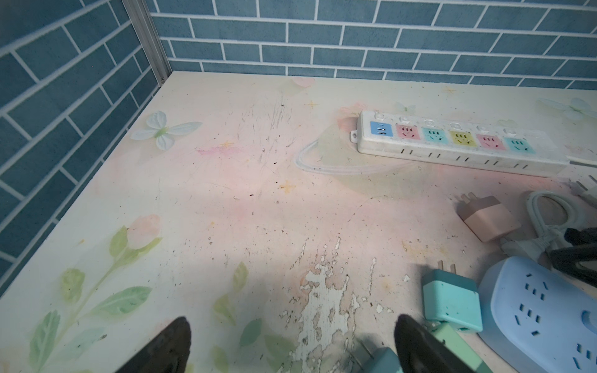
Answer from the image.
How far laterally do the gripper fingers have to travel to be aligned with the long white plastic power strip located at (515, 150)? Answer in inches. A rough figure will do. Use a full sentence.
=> Taken left-right from the claw, the long white plastic power strip is located 13 in right.
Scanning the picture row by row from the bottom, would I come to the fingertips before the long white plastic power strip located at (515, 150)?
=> Yes.
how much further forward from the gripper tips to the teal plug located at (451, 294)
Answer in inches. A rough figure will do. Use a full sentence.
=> Projected onto the approach axis, the distance from the fingertips to the teal plug located at (451, 294) comes to 3 in.
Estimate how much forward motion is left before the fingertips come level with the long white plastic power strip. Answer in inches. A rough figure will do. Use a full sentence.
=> Along the gripper's pointing direction, the long white plastic power strip lies ahead of the fingertips by 10 in.
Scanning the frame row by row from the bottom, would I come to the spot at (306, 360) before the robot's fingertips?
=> Yes.
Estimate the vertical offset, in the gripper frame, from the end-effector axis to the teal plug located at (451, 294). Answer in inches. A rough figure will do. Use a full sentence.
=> The up/down offset of the teal plug located at (451, 294) from the tool axis, in the gripper's frame, is 3 in down.
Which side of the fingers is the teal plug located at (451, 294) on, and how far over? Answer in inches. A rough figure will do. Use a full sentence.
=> The left/right gap between the gripper fingers and the teal plug located at (451, 294) measures 6 in right.
